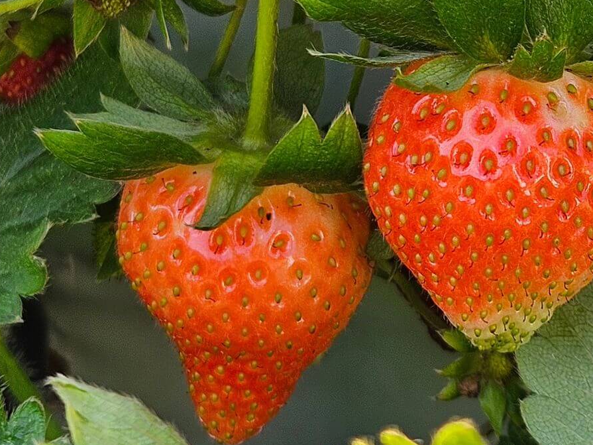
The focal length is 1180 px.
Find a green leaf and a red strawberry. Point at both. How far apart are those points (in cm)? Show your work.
Green leaf: pixel (126, 144), depth ≈ 15.1 cm
Red strawberry: pixel (510, 194), depth ≈ 14.3 cm
Difference in the image plane ≈ 4.8 cm
Depth difference = 15.1 - 14.3 = 0.8 cm
Straight-line distance = √(difference in the image plane² + depth difference²) = √(4.8² + 0.8²) = 4.9 cm
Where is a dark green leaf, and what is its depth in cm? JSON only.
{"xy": [374, 10], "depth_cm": 14.3}
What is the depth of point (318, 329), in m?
0.167
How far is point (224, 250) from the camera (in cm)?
15.9
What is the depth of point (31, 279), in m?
0.173
